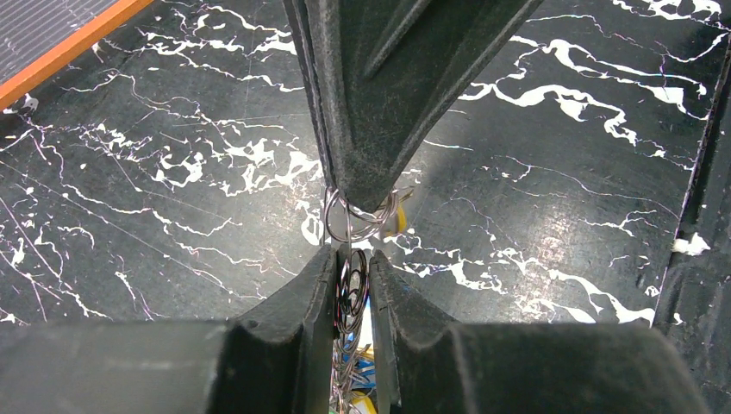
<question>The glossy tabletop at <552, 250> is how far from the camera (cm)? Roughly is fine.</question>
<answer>23 cm</answer>
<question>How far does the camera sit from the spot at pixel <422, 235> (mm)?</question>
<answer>243 mm</answer>
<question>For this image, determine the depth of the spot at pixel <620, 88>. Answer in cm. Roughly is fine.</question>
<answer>25 cm</answer>
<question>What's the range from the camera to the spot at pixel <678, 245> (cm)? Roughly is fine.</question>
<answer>22 cm</answer>
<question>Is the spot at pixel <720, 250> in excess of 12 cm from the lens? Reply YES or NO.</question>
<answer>YES</answer>
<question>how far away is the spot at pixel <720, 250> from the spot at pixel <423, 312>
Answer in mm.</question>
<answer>239 mm</answer>
